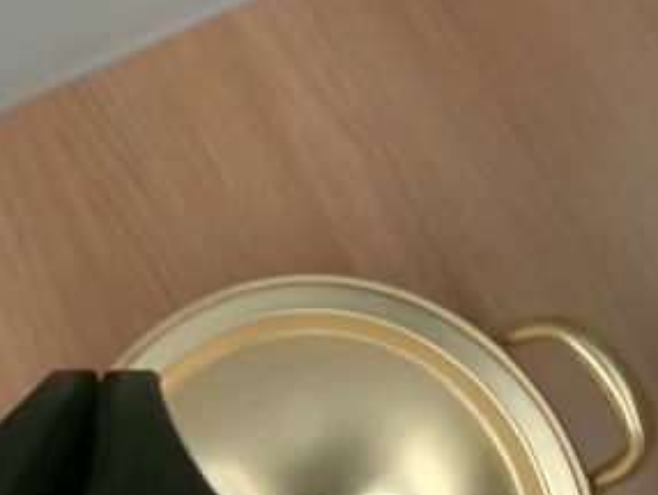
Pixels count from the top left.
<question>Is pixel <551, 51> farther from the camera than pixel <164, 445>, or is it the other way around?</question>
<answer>pixel <551, 51></answer>
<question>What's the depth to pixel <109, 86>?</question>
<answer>around 38.7 centimeters</answer>
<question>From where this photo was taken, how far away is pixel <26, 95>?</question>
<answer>around 38.1 centimeters</answer>
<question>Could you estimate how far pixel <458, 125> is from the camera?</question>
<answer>around 38.7 centimeters</answer>
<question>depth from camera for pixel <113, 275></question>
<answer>around 37.0 centimeters</answer>
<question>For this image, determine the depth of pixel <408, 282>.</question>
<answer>around 37.3 centimeters</answer>
